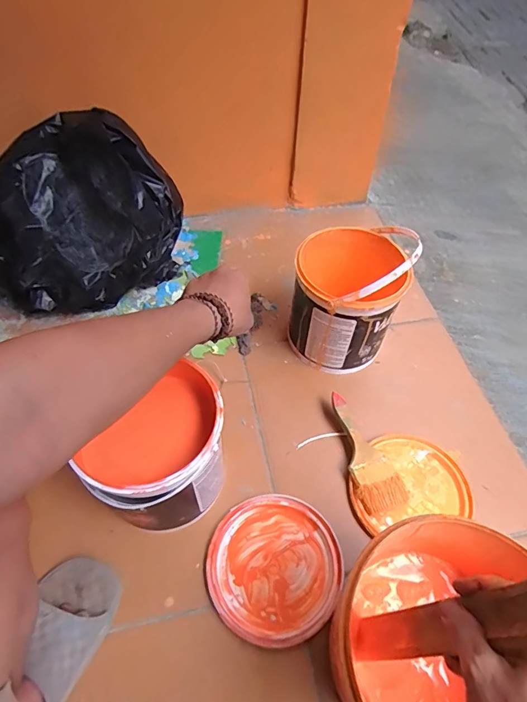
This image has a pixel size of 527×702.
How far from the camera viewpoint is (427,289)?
0.91 meters

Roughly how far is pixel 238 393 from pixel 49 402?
1.595 feet

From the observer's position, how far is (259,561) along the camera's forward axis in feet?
1.87

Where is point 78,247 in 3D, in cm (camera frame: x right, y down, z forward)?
(-32.9, -18.5, 75.8)

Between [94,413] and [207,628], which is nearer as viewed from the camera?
[94,413]

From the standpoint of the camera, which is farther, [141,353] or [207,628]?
[207,628]

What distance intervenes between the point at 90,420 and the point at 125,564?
397mm

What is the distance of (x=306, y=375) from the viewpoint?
75.1cm

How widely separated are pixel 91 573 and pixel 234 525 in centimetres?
19.2

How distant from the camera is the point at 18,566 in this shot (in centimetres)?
26.5

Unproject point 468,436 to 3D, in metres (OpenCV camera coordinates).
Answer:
(0.340, 0.142, 0.705)

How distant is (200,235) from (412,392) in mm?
578

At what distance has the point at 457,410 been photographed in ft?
2.41

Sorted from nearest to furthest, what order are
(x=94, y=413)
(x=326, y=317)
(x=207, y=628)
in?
(x=94, y=413)
(x=207, y=628)
(x=326, y=317)

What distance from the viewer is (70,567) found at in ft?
1.80

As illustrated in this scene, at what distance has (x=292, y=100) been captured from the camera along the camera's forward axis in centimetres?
87.9

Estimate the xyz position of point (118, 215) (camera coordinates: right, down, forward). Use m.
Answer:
(-0.245, -0.230, 0.718)

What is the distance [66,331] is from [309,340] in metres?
0.48

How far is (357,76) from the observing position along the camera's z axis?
881 millimetres

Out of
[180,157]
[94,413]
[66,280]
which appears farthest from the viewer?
[180,157]

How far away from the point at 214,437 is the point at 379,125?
0.84m

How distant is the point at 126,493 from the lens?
44.7 cm

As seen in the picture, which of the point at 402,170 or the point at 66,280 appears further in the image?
the point at 402,170
